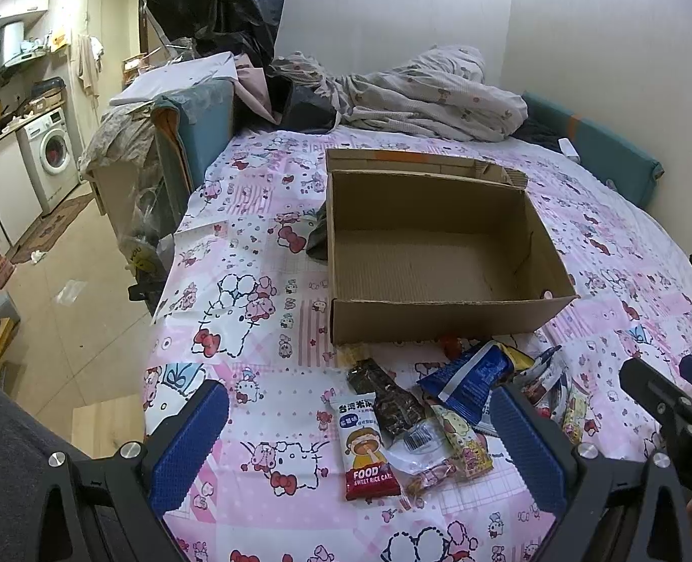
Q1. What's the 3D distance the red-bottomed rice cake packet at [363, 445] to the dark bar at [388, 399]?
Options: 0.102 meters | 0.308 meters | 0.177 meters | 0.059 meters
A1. 0.059 meters

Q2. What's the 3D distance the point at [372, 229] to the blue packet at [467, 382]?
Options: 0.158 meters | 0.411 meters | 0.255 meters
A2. 0.255 meters

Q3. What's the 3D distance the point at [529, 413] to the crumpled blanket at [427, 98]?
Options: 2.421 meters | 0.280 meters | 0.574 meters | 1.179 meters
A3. 1.179 meters

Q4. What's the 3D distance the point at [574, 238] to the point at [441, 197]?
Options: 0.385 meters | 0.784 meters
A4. 0.385 meters

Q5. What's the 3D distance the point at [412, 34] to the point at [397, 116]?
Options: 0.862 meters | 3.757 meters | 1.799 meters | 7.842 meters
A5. 0.862 meters

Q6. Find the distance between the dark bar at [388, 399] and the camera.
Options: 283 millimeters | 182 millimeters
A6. 283 millimeters

